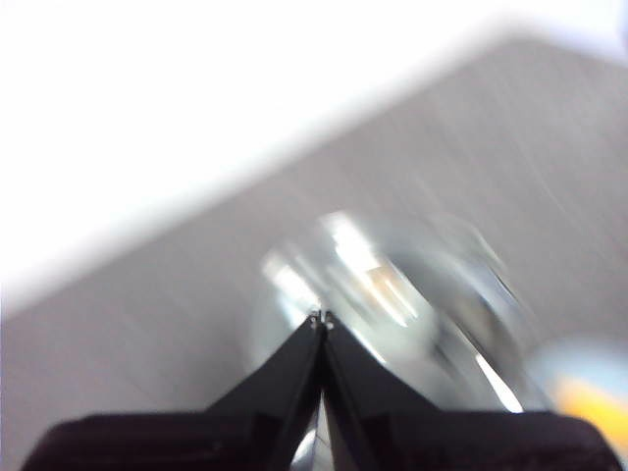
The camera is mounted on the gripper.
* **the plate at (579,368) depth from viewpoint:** 0.46 m
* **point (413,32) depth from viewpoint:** 0.93 m
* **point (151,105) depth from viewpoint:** 0.68 m
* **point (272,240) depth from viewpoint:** 0.65 m
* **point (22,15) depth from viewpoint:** 0.53 m
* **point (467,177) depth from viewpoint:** 0.69 m
